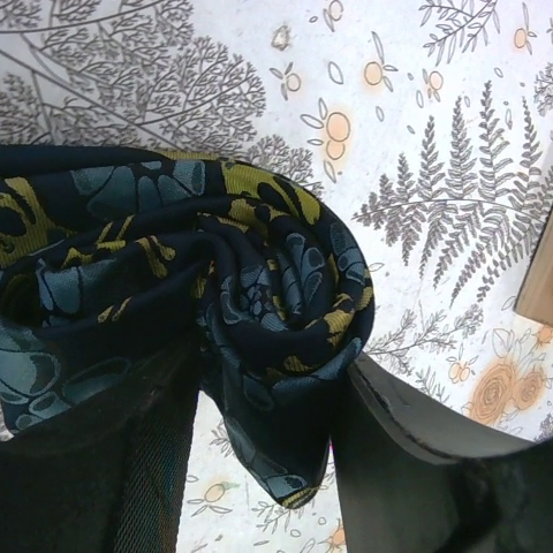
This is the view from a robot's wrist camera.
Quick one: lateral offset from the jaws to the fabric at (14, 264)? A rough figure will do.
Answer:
Best guess: 6 cm left.
